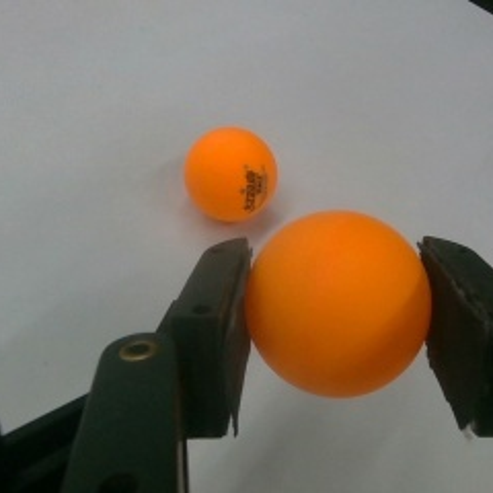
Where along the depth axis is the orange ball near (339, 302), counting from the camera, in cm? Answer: 7.1 centimeters
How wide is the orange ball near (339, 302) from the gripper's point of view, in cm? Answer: 3.4 centimeters
